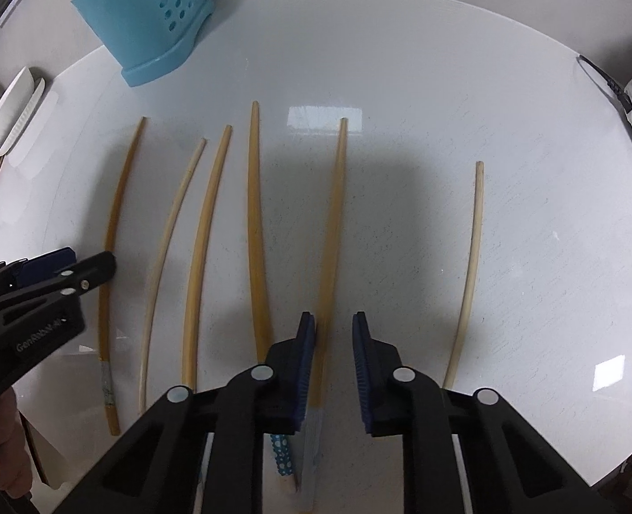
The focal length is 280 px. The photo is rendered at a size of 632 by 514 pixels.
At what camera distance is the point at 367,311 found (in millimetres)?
131

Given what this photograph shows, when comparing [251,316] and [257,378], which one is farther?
[251,316]

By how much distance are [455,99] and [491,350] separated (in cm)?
17.2

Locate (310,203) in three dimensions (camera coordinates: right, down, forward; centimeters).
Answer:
(-0.3, -2.9, 14.6)

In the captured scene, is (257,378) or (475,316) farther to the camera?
(475,316)

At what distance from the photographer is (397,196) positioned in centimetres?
14.3

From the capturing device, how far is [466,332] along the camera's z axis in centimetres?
12.4

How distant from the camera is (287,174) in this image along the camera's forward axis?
0.496 feet

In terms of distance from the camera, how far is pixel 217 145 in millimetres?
161

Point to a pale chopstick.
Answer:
[472,254]

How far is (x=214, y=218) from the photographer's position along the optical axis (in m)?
0.15

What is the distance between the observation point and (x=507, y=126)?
0.15m

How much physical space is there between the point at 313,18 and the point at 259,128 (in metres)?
0.15

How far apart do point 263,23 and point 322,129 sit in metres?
0.17

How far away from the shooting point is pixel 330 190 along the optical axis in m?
0.15

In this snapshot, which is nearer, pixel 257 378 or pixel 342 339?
pixel 257 378

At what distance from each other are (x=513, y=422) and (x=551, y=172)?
7.31 inches

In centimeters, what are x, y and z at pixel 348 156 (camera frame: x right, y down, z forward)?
(1.8, -5.8, 15.1)
